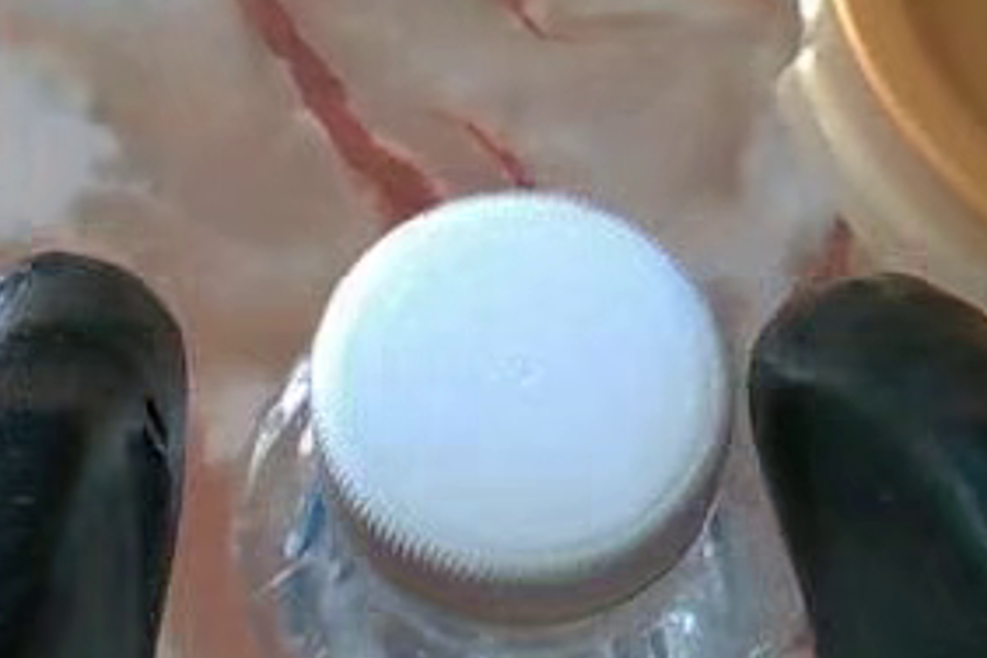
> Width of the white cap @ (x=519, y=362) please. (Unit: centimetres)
2.8 centimetres.
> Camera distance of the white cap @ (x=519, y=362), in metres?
0.096 metres.
